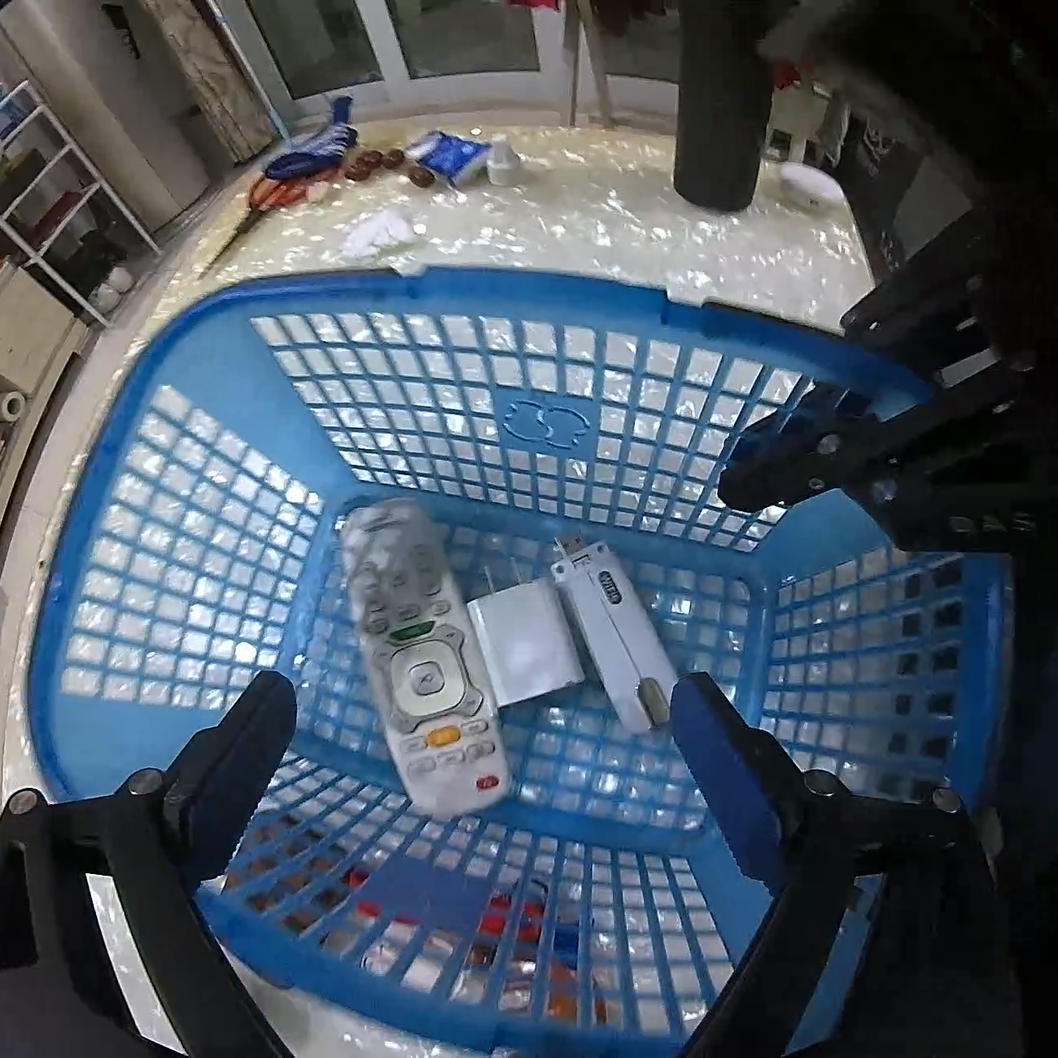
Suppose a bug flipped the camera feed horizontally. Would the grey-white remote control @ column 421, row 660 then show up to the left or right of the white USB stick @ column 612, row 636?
Right

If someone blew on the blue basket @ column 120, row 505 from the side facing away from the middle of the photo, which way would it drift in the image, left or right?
Right

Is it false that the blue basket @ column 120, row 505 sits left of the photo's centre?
No

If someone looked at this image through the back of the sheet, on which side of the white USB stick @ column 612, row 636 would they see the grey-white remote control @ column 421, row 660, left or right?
Right

